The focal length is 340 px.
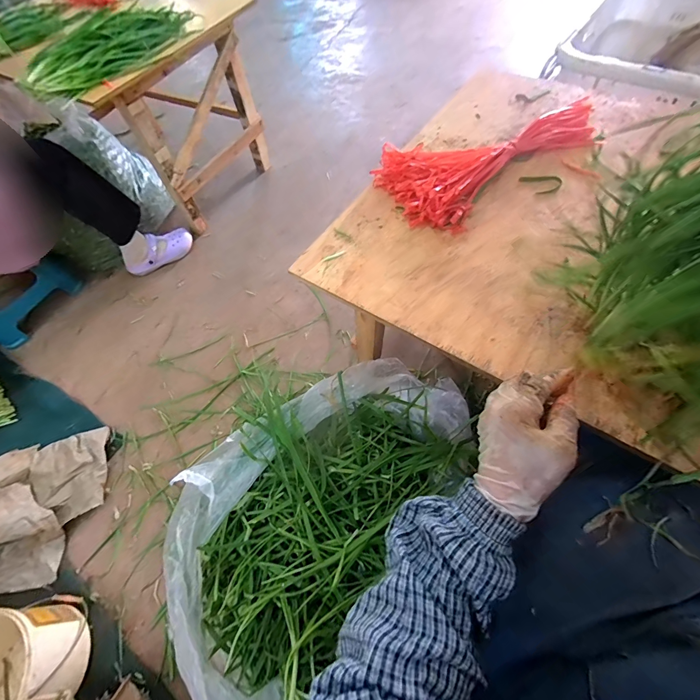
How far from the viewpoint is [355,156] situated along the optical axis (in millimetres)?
1412

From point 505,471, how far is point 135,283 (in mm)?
1267

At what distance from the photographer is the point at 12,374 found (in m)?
1.01

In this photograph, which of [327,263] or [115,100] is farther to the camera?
[115,100]

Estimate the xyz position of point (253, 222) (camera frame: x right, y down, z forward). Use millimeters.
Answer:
(-366, -483, 1282)

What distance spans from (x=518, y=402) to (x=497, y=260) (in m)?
0.24

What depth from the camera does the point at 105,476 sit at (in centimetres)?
83.3

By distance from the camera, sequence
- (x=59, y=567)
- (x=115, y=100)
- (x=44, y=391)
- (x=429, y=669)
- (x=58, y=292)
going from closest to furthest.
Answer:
(x=429, y=669), (x=59, y=567), (x=115, y=100), (x=44, y=391), (x=58, y=292)

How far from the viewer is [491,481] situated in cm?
26.5

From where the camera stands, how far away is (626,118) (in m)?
0.55

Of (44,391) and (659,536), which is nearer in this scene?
(659,536)

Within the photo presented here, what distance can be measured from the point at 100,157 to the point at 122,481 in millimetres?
948

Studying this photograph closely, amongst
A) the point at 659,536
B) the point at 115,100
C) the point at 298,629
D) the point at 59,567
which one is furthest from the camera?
the point at 115,100

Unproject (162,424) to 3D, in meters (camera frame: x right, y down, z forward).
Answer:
(-0.497, 0.197, 0.896)

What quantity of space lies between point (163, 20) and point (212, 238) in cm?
59.2

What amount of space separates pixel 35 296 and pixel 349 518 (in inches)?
48.32

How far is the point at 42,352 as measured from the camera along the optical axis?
3.442 ft

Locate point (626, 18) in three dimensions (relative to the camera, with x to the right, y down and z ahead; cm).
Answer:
(69.9, -84.0, 85.5)

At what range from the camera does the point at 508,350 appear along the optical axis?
37.7cm

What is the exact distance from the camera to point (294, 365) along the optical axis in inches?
37.22

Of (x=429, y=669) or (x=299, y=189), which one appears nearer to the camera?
(x=429, y=669)

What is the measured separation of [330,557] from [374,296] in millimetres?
398

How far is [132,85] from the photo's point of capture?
85.9cm
